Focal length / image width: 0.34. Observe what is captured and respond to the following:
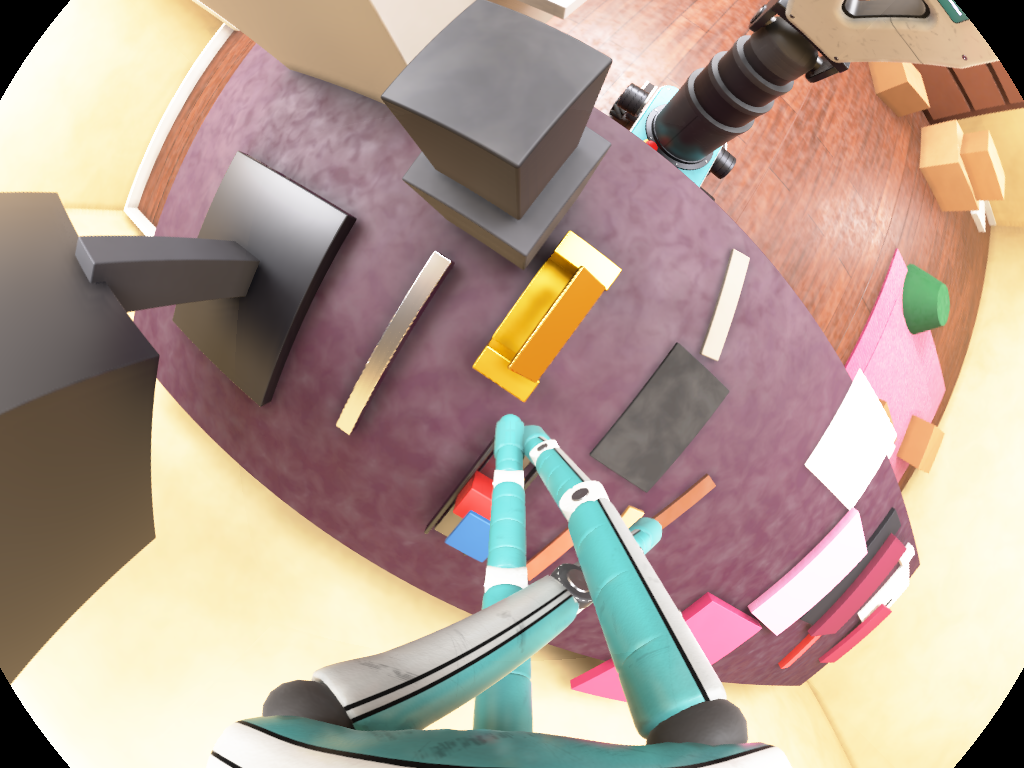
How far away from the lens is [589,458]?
49.0 cm

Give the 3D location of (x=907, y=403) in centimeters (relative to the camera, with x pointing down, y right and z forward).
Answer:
(12.4, 251.9, 121.4)

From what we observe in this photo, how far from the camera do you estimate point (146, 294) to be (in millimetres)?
220

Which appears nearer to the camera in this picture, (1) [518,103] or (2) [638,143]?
(1) [518,103]

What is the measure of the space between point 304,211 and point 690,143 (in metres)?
0.769

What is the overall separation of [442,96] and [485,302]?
0.319 m

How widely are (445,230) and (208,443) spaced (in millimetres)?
867

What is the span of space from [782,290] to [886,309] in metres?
1.752

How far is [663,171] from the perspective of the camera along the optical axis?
38.2 cm

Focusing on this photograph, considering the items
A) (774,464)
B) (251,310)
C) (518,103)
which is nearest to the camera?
(518,103)

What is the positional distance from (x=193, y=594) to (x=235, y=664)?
0.521 feet

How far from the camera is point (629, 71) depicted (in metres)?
0.933

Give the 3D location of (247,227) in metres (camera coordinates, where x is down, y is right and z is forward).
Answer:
(-0.230, -0.389, 0.381)

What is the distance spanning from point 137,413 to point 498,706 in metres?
0.321

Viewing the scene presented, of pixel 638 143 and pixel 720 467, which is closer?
pixel 638 143

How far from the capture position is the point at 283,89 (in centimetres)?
34.4

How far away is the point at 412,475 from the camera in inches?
19.90

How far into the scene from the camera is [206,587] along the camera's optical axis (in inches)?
16.70

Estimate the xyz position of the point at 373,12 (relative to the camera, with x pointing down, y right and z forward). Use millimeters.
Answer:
(-269, -100, 138)

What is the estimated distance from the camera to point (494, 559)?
0.114m

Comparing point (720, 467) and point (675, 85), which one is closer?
point (720, 467)

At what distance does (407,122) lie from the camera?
0.464 feet

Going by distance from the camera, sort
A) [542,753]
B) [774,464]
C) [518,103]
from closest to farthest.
[542,753], [518,103], [774,464]
